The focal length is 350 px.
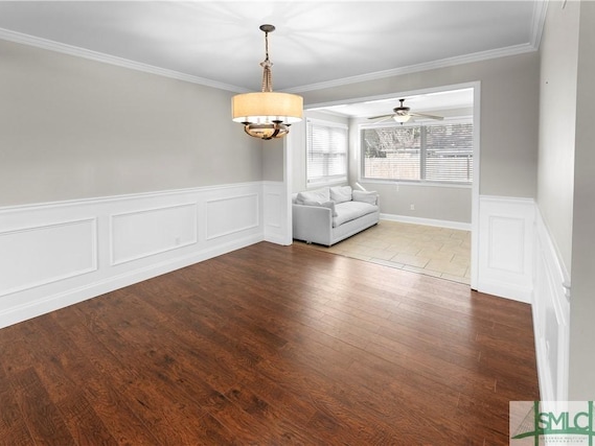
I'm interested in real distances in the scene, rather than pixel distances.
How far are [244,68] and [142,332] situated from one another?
3188mm

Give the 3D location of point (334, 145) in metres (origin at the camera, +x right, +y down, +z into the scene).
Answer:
(0.85, -1.82, 8.29)

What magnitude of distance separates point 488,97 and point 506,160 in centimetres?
68

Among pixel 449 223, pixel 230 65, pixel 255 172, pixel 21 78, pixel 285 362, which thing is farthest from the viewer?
pixel 449 223

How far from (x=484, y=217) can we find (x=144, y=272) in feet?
13.1

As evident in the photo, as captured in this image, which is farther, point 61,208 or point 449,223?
point 449,223

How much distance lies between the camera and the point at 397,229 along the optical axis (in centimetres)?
734

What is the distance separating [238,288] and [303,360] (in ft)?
5.26

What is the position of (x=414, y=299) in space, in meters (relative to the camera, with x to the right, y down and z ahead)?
(1.21, 0.79, 3.69)

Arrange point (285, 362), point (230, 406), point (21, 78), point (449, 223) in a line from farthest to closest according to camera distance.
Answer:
point (449, 223) > point (21, 78) > point (285, 362) > point (230, 406)

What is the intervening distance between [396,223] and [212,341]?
19.8 feet

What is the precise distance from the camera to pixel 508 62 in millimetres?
3640

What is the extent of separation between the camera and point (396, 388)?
7.46 ft

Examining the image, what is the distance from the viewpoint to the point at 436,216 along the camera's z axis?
25.2ft

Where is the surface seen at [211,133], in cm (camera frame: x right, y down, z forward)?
(-125, -130, 504)

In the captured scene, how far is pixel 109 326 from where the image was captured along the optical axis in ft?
10.0

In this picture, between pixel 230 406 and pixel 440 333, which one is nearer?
pixel 230 406

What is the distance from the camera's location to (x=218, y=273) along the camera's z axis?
4.50 m

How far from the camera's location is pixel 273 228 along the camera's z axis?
19.9 ft

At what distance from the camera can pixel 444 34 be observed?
327 centimetres

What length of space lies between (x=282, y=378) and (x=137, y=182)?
2.98 metres

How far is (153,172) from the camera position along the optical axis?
4.30m

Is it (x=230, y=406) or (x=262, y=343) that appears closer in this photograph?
(x=230, y=406)
